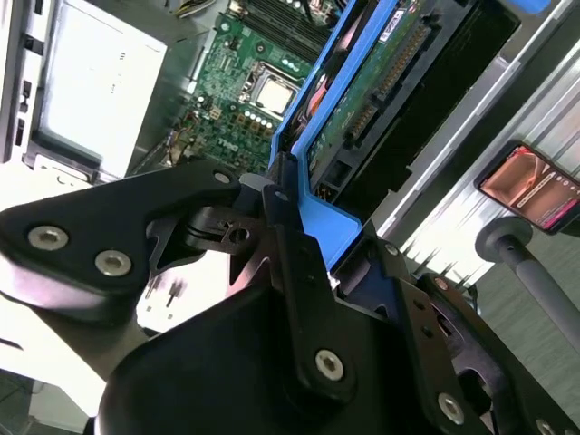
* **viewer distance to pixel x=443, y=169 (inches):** 11.8
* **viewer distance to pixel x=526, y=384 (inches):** 3.6
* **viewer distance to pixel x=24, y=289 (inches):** 2.5
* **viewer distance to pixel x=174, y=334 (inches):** 2.6
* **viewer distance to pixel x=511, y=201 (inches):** 19.4
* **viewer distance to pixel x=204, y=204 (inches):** 3.9
